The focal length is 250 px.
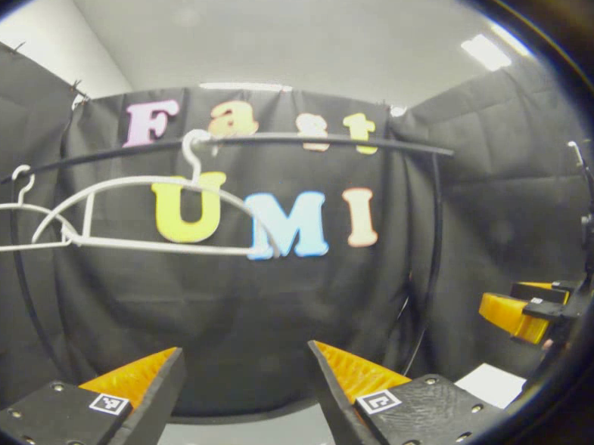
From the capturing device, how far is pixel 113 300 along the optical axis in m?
0.76

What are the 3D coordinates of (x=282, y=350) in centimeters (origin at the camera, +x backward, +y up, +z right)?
(-102.8, -70.9, -3.7)

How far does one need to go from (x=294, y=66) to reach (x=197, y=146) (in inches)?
112.99

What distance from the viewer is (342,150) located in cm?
122.3

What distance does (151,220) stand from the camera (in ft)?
2.94

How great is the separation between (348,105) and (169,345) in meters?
1.76

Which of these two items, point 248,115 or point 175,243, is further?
point 248,115

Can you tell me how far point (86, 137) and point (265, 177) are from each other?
0.99 m

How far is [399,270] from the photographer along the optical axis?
126.4 centimetres

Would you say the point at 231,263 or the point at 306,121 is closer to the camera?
the point at 231,263

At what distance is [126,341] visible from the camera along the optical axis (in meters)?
0.75

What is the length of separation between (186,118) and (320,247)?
3.221ft

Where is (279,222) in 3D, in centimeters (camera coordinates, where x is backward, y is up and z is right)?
(-107.9, 0.0, -7.7)

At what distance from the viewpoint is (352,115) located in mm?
1301

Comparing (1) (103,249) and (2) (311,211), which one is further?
(2) (311,211)

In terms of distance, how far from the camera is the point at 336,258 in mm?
1158

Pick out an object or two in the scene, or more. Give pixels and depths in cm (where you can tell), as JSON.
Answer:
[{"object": "rail", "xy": [243, 140], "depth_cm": 30.4}, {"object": "hangers", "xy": [153, 247]}]

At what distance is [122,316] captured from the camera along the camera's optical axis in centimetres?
76.6
